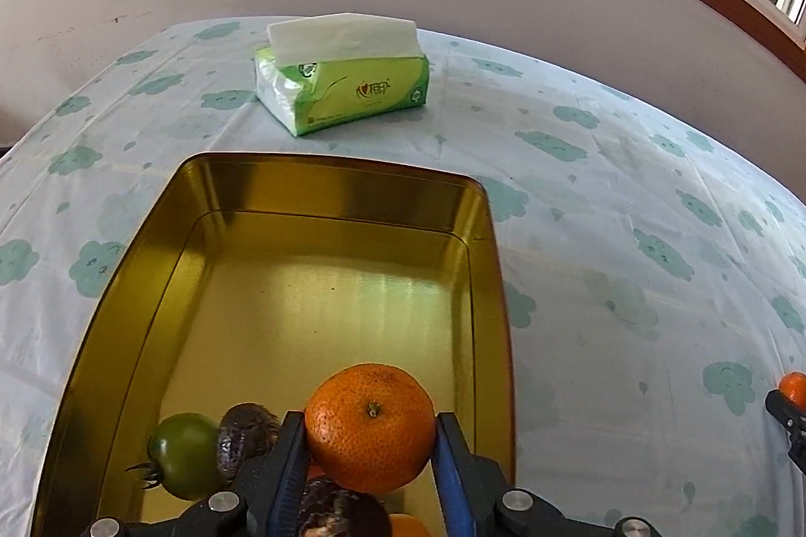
(1) If you convert top-origin pixel y to y-up coordinates using y' = height - y, which has the smaller y', the green tissue pack or the mandarin seen at [369, 427]?
Solution: The mandarin.
(2) Of the statements the green tissue pack is nearer or the mandarin seen at [369, 427] is nearer, regarding closeness to the lens, which one is an error?
Solution: The green tissue pack is nearer.
(3) Were the wrist camera rolled upside down about its lens axis, would the green tissue pack show up to the left or right of the green tomato seen at [186, 456]?
Solution: Left.
(4) Of the two ends of the x-interval covering the green tomato seen at [186, 456] and the mandarin seen at [369, 427], which, right or left, is set by the green tomato seen at [186, 456]?
Solution: Left.
(5) If a printer prints this photo starting from its top edge, which of the green tissue pack or the green tomato seen at [186, 456] gets printed first?
Solution: The green tissue pack.
